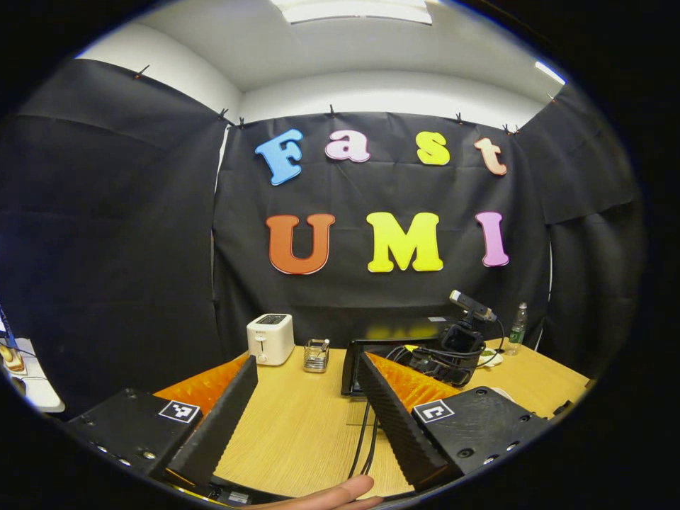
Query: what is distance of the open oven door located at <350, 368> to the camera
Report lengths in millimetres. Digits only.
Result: 461
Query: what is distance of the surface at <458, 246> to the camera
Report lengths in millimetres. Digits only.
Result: 927
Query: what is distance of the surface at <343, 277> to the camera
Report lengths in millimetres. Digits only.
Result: 948
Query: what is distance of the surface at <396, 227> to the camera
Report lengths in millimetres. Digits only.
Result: 966
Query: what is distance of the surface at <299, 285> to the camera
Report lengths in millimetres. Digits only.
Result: 964
